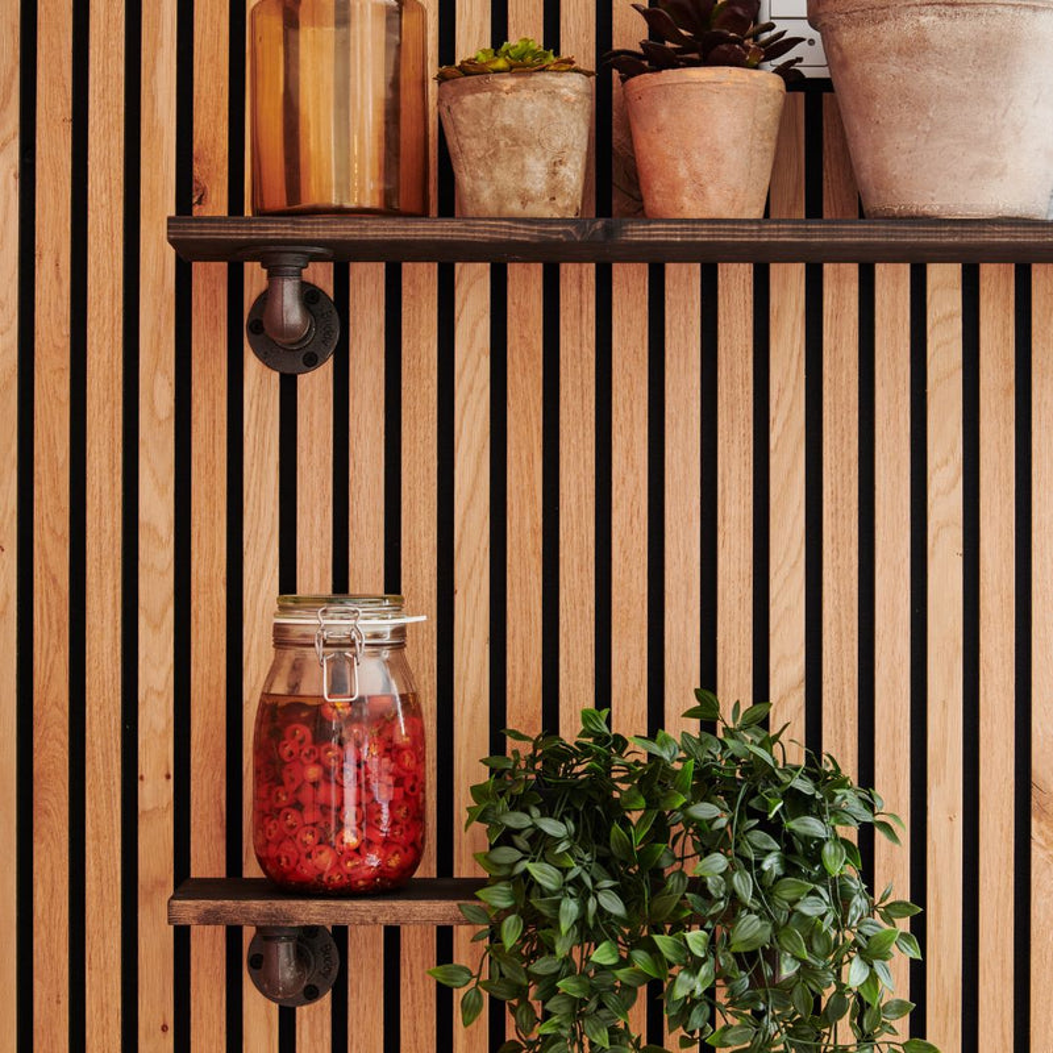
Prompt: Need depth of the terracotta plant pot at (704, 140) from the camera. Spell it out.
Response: one hundred thirty-nine centimetres

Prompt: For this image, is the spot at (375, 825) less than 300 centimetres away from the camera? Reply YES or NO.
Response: YES

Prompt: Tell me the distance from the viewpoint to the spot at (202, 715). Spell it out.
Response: one hundred forty-nine centimetres

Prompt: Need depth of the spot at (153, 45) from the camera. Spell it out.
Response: one hundred fifty centimetres

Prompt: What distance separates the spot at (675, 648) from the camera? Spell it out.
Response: one hundred fifty centimetres

